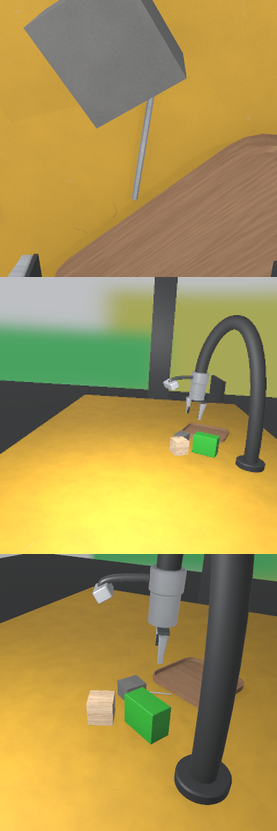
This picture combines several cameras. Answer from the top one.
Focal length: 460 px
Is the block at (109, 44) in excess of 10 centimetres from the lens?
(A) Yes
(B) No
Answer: (A) Yes
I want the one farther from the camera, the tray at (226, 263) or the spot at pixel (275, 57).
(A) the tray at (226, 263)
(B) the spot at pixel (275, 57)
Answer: (A) the tray at (226, 263)
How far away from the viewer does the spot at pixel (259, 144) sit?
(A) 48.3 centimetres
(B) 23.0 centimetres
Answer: (B) 23.0 centimetres
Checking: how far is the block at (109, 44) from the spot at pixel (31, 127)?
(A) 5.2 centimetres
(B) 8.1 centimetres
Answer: (B) 8.1 centimetres
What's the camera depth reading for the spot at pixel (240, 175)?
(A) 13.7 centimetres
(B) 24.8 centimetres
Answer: (B) 24.8 centimetres
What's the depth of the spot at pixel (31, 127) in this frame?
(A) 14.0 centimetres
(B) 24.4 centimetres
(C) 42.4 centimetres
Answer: (B) 24.4 centimetres
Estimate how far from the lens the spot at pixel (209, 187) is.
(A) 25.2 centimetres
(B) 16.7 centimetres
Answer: (A) 25.2 centimetres
